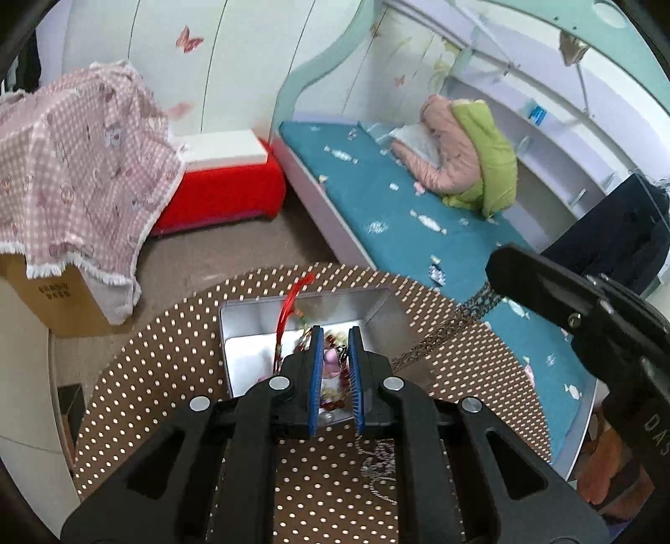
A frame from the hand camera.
**please estimate depth for the teal cover at [419, 209]
Say it as you would aloud.**
one thousand twenty-one millimetres

**Tell me whether the silver metal box at [379, 312] is closer to the camera than the red tassel at [291, 304]. Write 1 for yes and 0 for no.**
0

**How far into the scene is the surface at [527, 217], counting from the camera? Say it as you would aloud.**
one thousand two hundred twenty-eight millimetres

**Is the red ottoman at [222, 193] nearer than 650 millimetres to the camera or not? Write 1 for yes and 0 for no.**
0

**Which sits further from the lens, the surface at [317, 273] or the round brown dotted table at [168, 343]?**
the surface at [317, 273]

